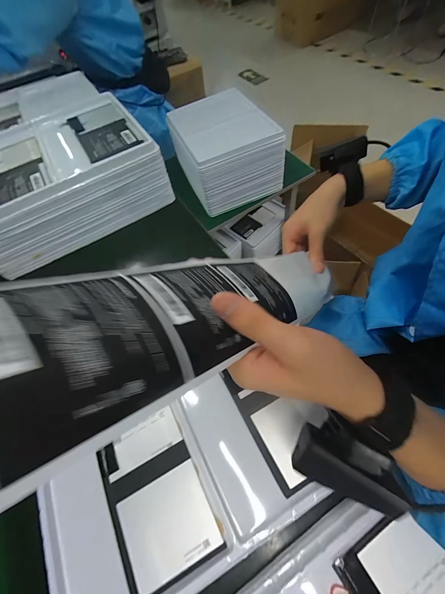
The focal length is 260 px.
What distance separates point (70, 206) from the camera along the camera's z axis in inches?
15.97

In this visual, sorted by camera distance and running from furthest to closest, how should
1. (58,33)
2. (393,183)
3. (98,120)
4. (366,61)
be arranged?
(366,61) > (58,33) > (98,120) > (393,183)

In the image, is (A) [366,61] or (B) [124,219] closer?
(B) [124,219]

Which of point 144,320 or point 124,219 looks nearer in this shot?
point 144,320

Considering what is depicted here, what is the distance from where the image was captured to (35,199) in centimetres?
37.3

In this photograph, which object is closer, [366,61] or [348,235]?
[348,235]

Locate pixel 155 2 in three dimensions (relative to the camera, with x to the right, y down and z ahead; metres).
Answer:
(-0.306, -1.336, 1.125)

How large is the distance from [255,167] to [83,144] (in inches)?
16.91

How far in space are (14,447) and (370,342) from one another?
1.351 ft

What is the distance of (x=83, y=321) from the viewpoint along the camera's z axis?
11.5 centimetres

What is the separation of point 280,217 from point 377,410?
0.92 meters

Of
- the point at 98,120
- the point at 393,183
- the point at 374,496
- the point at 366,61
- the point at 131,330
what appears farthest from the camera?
the point at 366,61

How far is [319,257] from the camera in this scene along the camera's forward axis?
0.40 meters

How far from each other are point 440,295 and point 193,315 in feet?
0.73

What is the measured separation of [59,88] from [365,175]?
0.70 m

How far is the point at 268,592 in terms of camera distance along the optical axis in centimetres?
22.6

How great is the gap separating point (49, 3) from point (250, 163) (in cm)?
61.1

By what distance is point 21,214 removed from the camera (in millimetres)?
376

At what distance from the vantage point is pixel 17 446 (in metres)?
0.08

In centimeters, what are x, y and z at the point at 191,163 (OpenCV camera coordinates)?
(-8.1, -34.5, 65.5)

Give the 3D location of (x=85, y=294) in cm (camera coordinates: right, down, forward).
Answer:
(-6.8, -0.2, 12.9)

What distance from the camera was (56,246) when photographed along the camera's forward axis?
43.9 cm

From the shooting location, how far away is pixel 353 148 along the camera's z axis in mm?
390
